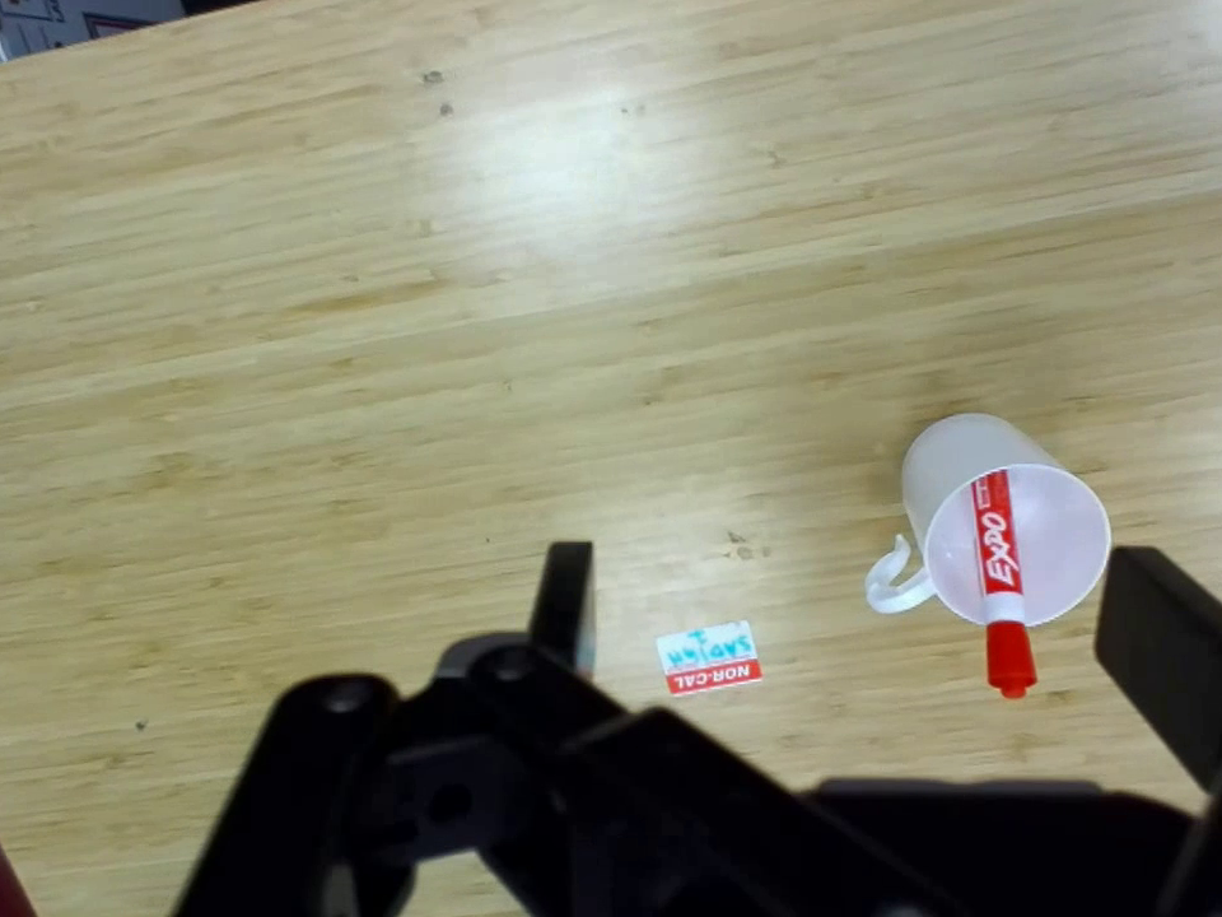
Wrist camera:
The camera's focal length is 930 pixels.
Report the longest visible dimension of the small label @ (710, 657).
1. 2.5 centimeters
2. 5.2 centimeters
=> 2
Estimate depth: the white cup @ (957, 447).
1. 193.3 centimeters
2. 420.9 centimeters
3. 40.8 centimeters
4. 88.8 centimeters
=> 3
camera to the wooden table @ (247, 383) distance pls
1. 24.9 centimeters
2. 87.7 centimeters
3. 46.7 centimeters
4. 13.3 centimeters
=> 3
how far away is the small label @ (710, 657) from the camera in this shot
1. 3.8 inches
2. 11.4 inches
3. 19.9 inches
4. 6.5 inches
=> 3
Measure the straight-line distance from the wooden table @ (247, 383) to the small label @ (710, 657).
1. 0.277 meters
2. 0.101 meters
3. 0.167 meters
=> 1
